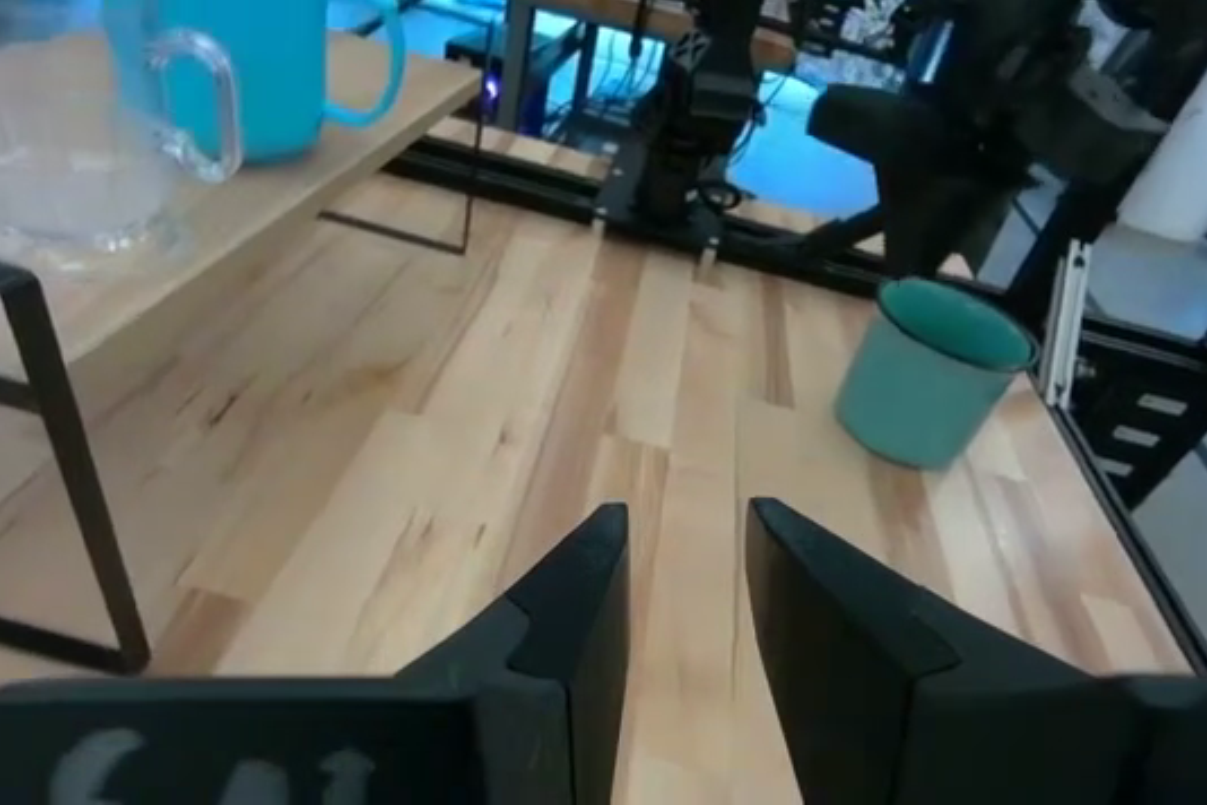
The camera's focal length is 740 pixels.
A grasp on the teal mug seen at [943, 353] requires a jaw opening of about 3.6 in.
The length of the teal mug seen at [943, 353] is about 5.1 in.
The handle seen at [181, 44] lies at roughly 8.5 in from the camera.
